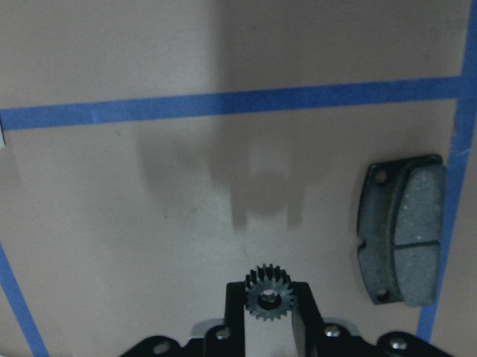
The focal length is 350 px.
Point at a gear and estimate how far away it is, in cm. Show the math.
Pixel: (270, 297)
Edge pixels: (268, 265), (270, 319)
Apparent size = sqrt((270 - 268)**2 + (319 - 265)**2) = 54 px
Real size ~ 2.3 cm
Distance from the camera = focal length * real size / apparent size = 350 * 2.3 / 54 = 14.9 cm
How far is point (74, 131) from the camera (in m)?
0.160
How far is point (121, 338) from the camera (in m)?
0.216
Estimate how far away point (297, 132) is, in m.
0.163
